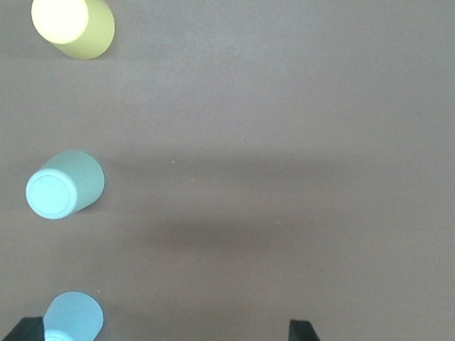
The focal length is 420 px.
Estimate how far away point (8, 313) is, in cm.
56.7
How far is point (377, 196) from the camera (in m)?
0.53
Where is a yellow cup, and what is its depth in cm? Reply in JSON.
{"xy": [71, 16], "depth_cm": 40.6}
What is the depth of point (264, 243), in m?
0.54
